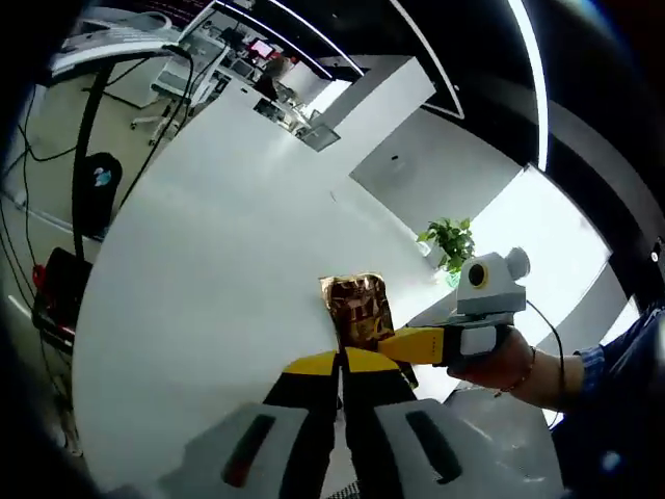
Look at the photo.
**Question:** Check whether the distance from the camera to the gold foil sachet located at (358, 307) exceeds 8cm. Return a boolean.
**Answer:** True

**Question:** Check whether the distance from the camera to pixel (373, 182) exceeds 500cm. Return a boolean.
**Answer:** False

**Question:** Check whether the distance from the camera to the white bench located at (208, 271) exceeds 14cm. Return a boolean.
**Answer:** True

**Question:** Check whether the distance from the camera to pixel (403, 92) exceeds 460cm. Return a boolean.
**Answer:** False

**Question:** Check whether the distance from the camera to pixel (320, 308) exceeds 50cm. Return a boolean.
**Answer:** False

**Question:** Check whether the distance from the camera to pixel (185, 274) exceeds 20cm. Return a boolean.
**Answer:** False

